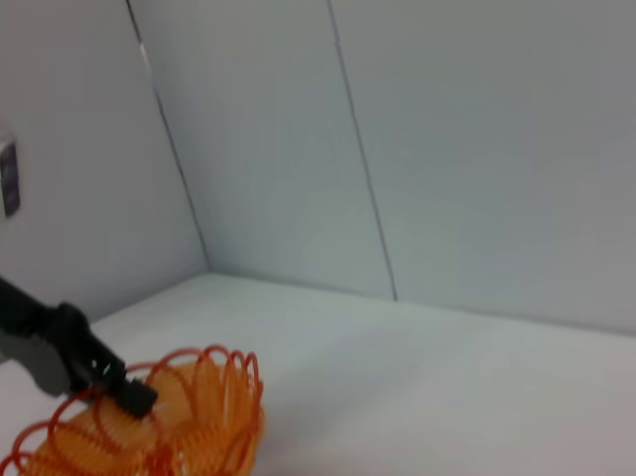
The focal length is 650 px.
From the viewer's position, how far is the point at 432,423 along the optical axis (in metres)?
0.428

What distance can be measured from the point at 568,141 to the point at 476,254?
135mm

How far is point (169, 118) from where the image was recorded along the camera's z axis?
0.871 m

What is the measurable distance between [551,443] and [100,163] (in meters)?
0.654

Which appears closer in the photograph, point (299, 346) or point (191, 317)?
point (299, 346)

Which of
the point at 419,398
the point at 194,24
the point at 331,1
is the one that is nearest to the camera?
the point at 419,398

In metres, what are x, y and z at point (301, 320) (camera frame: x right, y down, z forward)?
(-0.016, 0.084, 0.660)

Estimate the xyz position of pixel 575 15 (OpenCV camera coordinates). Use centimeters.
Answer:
(16.4, -14.2, 41.5)

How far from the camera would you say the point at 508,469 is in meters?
0.365

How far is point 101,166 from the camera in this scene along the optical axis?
840mm

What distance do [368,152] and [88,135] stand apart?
407 millimetres

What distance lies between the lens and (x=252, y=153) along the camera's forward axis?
751mm

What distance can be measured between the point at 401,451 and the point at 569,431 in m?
0.100

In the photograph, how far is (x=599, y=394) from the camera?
0.411 metres

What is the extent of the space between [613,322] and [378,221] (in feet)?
0.762

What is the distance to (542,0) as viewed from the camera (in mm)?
426

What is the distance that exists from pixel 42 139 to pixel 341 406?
53.1cm

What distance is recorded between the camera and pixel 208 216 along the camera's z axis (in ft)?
2.910

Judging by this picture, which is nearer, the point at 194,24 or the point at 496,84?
the point at 496,84

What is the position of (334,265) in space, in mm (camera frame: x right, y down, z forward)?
(18, 31, 710)

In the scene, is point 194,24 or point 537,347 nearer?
point 537,347

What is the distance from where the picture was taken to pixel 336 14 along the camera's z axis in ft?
1.861

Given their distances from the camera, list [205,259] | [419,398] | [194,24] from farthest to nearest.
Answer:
[205,259]
[194,24]
[419,398]
